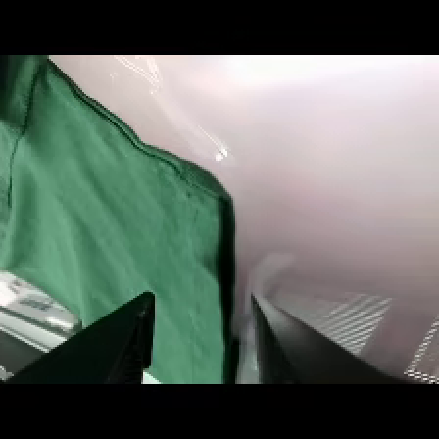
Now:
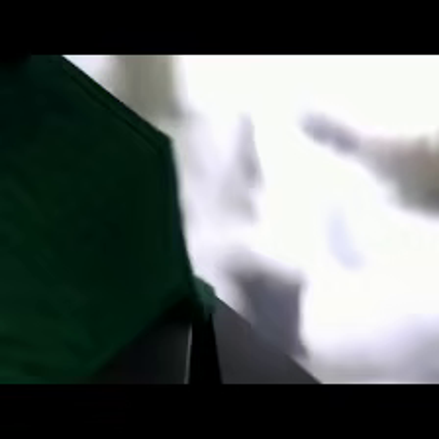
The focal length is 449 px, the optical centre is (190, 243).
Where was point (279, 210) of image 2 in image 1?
out of view
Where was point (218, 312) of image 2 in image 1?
on the gripper
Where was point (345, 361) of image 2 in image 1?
out of view
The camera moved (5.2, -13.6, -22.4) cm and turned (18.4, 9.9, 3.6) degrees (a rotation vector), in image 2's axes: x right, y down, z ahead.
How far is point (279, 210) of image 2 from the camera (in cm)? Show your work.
Same point in image 1: out of view, so can't triangulate
Estimated depth ~ 22.0 cm
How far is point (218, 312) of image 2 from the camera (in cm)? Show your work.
Same point in image 1: it moves with the camera, so can't triangulate
Estimated depth ~ 14.0 cm
